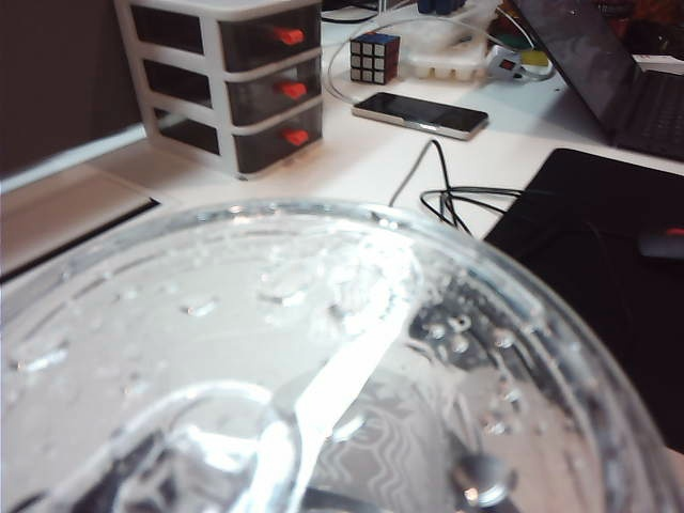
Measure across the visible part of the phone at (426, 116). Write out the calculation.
Real size ≈ 16.3 cm
Endpoints: (358, 103), (482, 127)
Size in the image = √((482 - 358)² + (127 - 103)²) = 126 px
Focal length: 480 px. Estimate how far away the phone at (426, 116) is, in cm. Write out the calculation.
Depth = focal length × real size / size in the image = 480 × 16.3 / 126 = 62.1 cm
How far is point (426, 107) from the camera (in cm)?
62.9
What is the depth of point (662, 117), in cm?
60.1
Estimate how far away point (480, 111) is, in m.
0.615
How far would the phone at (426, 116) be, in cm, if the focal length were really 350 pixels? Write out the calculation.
Depth = focal length × real size / size in the image = 350 × 16.3 / 126 = 45.3 cm
